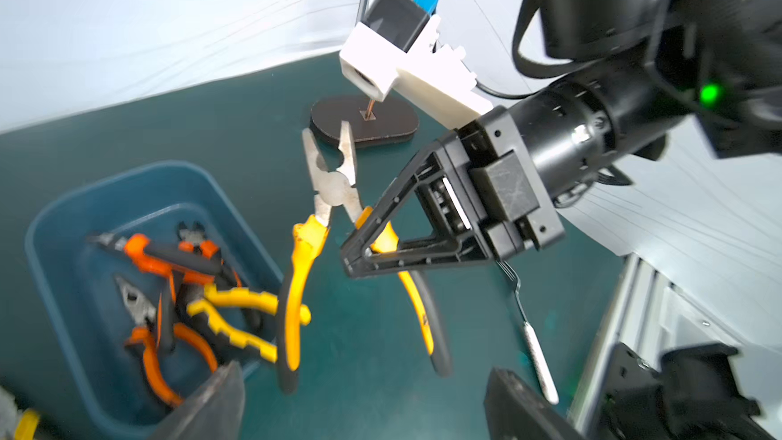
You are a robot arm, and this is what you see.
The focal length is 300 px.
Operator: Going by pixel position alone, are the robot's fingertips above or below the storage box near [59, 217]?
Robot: In the 2D image, the robot's fingertips are below the storage box near [59, 217].
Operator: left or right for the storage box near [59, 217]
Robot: For the storage box near [59, 217], it's left.
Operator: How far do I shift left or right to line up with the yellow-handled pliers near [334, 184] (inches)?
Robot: 0.7in to the left, roughly.
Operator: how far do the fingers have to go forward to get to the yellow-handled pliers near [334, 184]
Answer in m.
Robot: About 0.107m along the axis.
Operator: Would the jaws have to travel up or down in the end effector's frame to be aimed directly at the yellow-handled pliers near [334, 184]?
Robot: It's up.
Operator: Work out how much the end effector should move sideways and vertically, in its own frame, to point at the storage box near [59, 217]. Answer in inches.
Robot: It's 11.9in to the left and 1.8in down in the gripper's frame.
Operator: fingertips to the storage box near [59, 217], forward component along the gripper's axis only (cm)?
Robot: Roughly 20.0cm.
